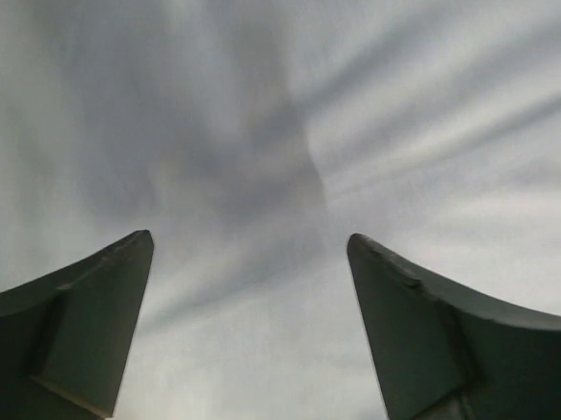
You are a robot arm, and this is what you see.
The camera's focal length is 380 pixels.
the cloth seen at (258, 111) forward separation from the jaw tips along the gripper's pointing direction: 2 inches
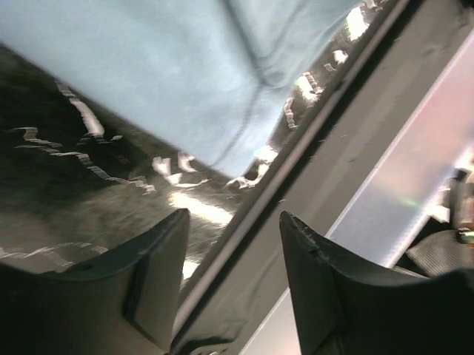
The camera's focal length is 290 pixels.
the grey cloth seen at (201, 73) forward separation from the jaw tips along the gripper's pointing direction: 2 inches
